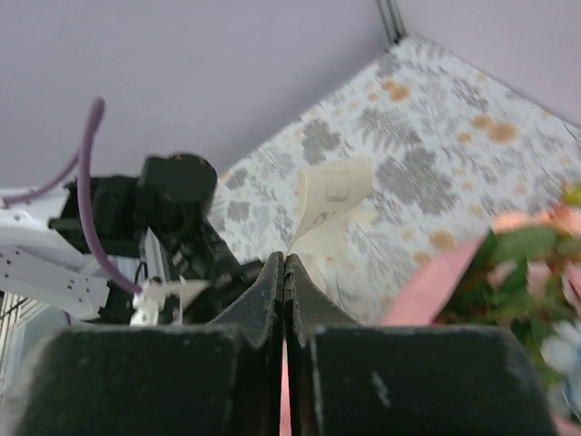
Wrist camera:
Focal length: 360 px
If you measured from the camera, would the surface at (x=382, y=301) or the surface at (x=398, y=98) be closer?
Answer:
surface at (x=382, y=301)
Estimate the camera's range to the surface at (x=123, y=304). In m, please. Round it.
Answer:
0.62
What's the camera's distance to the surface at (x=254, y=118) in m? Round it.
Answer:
0.84
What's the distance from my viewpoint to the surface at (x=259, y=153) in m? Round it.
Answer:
0.82
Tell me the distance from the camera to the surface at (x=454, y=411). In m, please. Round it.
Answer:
0.03
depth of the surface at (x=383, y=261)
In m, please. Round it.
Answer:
0.55
